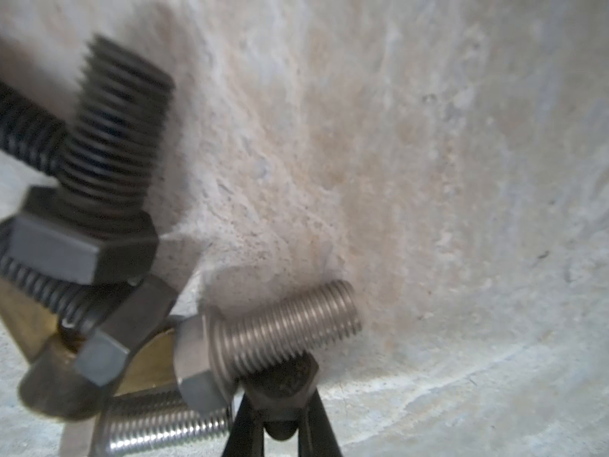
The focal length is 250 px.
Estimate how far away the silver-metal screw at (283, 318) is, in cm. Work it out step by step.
Physical size ≈ 5.1 cm
Endpoints: (177, 378), (348, 283)
Size in pixels = √((348 − 177)² + (378 − 283)²) = 196 px
Distance = focal length × physical size ÷ size in pixels = 250 × 5.1 ÷ 196 = 6.5 cm
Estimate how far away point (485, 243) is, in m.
0.076
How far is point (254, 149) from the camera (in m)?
0.063
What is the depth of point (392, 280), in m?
0.080
